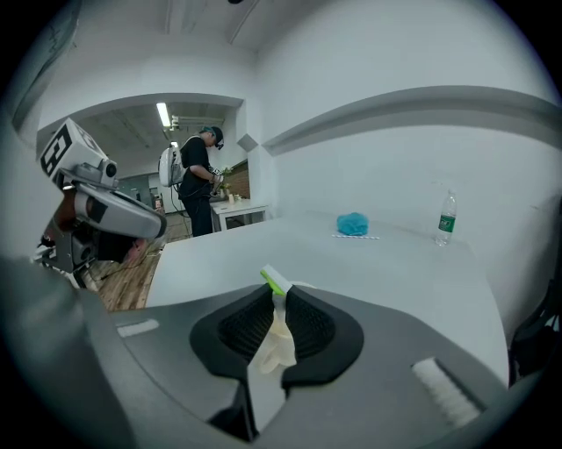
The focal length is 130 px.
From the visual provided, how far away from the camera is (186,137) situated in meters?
3.69

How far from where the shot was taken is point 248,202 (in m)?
1.65

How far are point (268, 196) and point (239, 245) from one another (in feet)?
4.01

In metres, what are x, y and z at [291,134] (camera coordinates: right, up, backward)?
(0.093, 0.848, -1.150)

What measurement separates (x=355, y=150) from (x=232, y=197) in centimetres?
130.5

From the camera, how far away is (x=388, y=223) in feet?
2.27

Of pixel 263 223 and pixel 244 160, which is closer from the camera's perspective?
pixel 263 223

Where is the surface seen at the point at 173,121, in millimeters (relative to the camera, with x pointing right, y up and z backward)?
(-2520, 2349, -2125)

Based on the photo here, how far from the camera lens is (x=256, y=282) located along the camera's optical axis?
29.3 centimetres

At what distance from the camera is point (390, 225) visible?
595mm

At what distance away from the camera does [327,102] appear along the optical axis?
68.9 centimetres

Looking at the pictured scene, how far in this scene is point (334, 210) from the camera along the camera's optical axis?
3.341 feet

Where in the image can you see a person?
(198, 180)

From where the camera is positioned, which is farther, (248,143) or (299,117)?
(248,143)

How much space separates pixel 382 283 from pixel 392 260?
0.430ft

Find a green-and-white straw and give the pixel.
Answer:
(273, 282)

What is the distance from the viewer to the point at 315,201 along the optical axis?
1.16 m

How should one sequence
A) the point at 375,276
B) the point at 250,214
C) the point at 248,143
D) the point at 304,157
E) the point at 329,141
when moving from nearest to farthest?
the point at 375,276, the point at 329,141, the point at 304,157, the point at 248,143, the point at 250,214

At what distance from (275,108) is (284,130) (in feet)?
1.11
